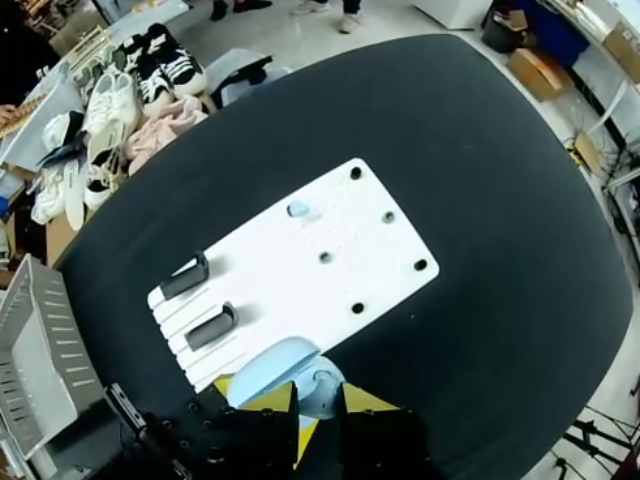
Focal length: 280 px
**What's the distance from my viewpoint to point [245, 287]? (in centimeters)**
around 27.5 centimeters

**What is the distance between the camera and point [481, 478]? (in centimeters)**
around 21.5 centimeters

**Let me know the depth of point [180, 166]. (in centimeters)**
around 32.4 centimeters

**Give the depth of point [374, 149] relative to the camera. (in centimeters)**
around 32.0 centimeters

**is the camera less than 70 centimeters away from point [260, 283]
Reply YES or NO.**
YES

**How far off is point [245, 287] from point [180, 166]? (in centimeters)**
around 19.1 centimeters

